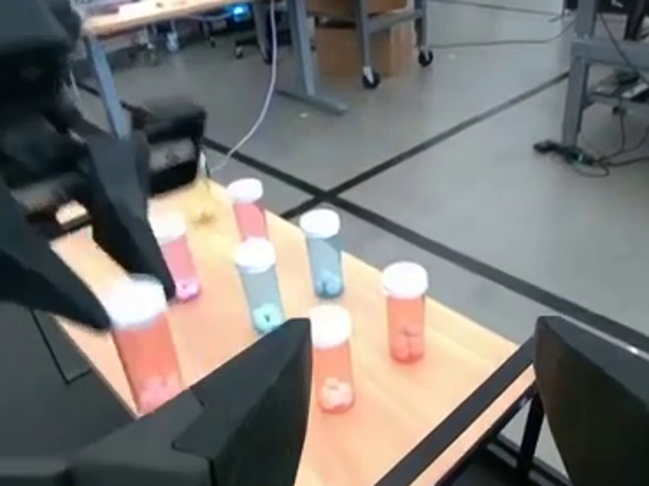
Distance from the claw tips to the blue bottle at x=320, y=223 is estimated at 11.1 inches.
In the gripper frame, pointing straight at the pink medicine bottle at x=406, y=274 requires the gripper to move down.
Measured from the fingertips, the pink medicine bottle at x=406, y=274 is 8.6 inches away.
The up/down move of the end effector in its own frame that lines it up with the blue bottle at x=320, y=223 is 2.7 inches down.
